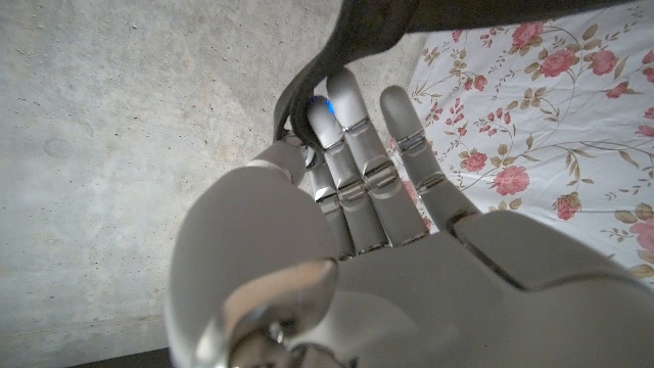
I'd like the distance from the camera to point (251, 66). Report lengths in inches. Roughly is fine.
25 inches

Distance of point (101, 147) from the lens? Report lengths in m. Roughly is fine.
0.56 metres

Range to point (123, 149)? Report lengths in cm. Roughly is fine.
58 centimetres

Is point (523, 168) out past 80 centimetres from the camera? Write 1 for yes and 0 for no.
0

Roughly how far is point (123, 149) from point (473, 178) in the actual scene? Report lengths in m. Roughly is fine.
0.88 metres

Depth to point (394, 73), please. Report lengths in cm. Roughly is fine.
84 centimetres

